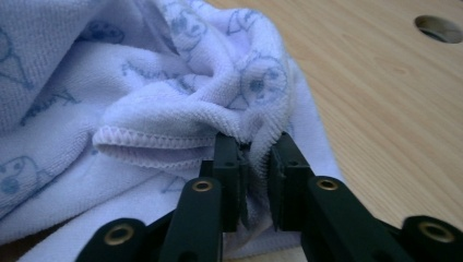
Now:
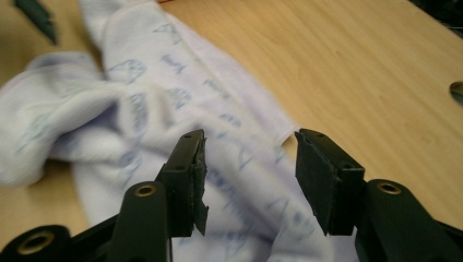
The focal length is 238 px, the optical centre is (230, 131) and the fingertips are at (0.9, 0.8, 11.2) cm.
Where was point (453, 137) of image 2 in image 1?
[428, 65]
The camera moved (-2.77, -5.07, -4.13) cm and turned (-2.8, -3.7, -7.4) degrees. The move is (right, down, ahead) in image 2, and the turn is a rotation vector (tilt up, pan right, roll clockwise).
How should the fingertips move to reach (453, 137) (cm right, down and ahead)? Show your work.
Same point in image 1: (428, 65)
Lens distortion: small
Corrected for the turn = (428, 65) rotated by (2.8, 3.7, 7.4) degrees = (467, 77)
Shift in y = 77 - 137 = -60 px
Pixels from centre = 77 - 131 = -54 px
Depth = (focal length * move down - pixels from centre * move ahead) / shift = (238 * (-5.07) - (-54) * (-4.13)) / (-60) = (-1206.66 - 223.02) / (-60) = -1429.68 / (-60) = 23.8 cm
Right of the camera: about 22.6 cm
Down from the camera: about 0.5 cm
Offset = (right, down, depth) - fingertips = (22.6, 0.5, 23.8) - (0.9, 0.8, 11.2) = (21.7, -0.3, 12.6) cm
Between the fingers? no
